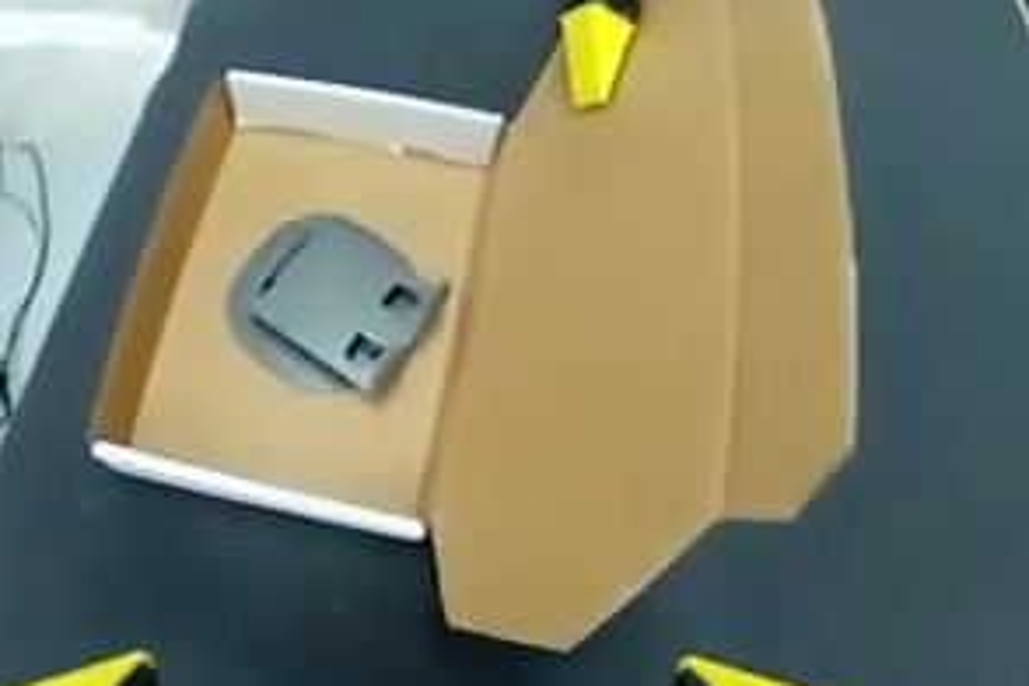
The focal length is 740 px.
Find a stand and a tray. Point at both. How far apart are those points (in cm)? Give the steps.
Stand: at (334, 292), depth ≈ 32.8 cm
Tray: at (159, 281), depth ≈ 32.6 cm
Gap in the image plane ≈ 8.3 cm
Depth gap = 32.8 - 32.6 = 0.2 cm
Total distance = √(gap in the image plane² + depth gap²) = √(8.3² + 0.2²) = 8.3 cm
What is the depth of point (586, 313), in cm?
23.3
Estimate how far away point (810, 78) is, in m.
0.161
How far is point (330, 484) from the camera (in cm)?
32.4
